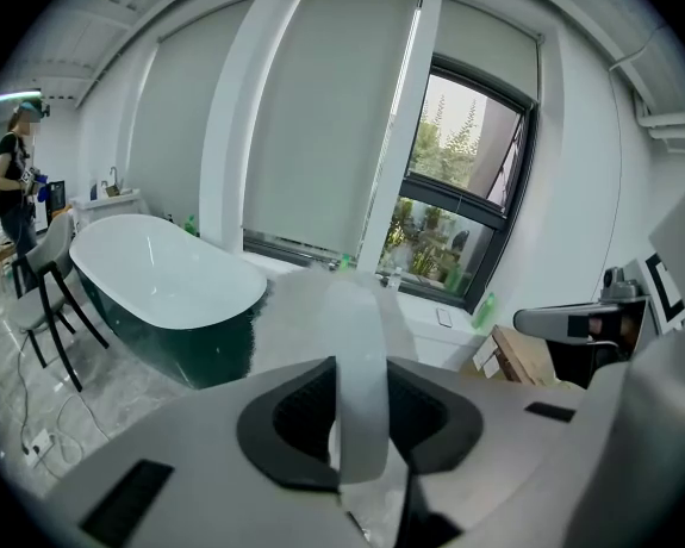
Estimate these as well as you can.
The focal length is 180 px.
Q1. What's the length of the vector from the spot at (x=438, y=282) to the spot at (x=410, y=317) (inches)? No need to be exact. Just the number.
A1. 25

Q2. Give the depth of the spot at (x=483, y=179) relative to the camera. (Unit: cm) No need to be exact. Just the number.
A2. 89

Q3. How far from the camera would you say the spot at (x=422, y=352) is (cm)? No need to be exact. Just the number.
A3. 94

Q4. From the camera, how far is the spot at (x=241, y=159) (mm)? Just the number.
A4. 848

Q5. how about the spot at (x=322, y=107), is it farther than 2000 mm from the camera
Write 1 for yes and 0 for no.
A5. 0

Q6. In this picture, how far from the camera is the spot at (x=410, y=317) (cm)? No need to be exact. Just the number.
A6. 89

